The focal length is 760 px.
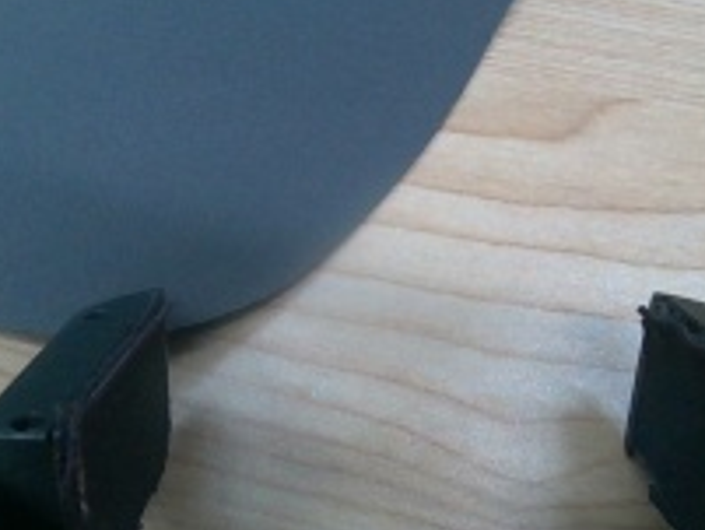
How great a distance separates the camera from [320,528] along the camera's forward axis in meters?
0.104

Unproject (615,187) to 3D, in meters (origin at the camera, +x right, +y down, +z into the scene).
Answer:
(0.046, -0.013, 0.137)

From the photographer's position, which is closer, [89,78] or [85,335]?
[85,335]

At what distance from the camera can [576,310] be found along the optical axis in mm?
124

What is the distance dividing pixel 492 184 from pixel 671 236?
0.031 meters

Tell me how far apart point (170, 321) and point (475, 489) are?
0.053 m

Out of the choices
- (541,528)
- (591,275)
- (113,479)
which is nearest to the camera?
(113,479)

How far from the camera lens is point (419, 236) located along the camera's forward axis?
13.0 cm

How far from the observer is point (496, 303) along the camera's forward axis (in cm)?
12.4

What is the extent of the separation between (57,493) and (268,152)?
0.279ft

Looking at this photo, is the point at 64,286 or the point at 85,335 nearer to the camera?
the point at 85,335

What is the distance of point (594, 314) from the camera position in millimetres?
124

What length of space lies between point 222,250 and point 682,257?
77mm

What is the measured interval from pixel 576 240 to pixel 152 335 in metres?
0.076

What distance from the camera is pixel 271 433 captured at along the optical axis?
111 millimetres

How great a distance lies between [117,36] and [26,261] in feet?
0.143

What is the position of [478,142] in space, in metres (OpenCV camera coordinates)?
(0.023, -0.022, 0.141)

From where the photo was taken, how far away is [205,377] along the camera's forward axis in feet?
0.379

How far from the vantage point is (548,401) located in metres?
0.115

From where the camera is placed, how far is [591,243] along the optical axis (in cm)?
13.0

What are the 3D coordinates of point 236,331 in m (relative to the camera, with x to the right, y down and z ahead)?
(-0.018, 0.011, 0.120)

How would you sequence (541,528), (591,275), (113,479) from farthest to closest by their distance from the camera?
(591,275) > (541,528) > (113,479)

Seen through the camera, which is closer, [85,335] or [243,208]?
[85,335]
